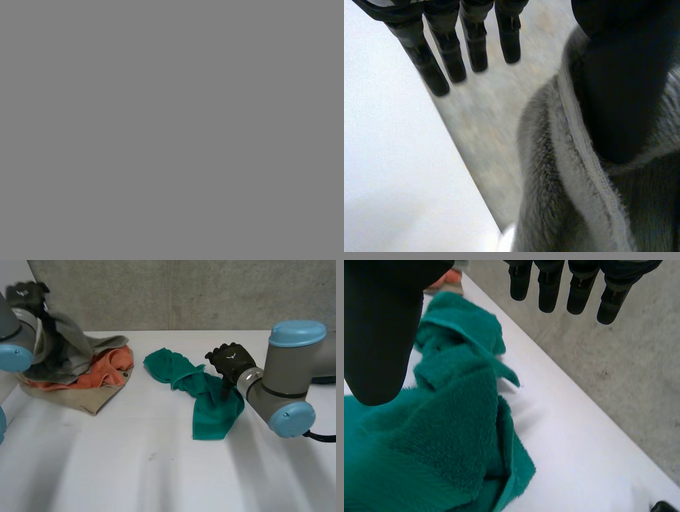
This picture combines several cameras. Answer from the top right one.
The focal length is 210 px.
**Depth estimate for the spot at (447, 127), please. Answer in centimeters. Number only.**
50.4

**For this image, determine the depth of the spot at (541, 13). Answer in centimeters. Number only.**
45.4

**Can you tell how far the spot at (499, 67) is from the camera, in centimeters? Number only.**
47.6

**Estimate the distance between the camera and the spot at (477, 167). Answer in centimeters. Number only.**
51.7

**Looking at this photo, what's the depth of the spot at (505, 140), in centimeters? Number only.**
50.1

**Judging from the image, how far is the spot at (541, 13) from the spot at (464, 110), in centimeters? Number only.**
28.3

